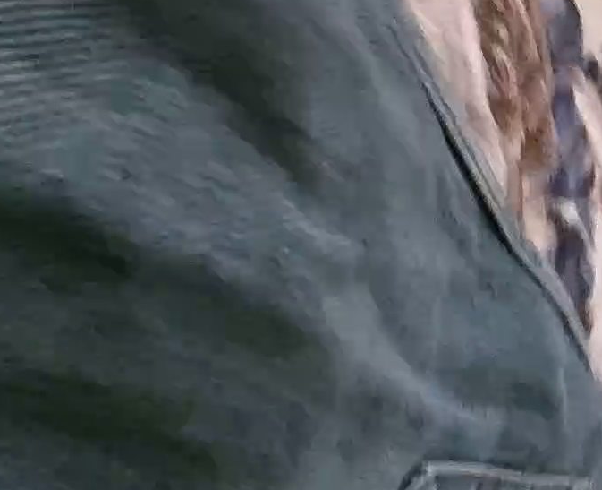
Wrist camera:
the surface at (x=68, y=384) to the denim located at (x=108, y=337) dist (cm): 0.8
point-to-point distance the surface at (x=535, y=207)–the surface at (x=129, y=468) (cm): 14.4
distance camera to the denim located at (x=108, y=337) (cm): 7.0
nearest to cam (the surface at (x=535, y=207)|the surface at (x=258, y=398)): surface at (x=258, y=398)
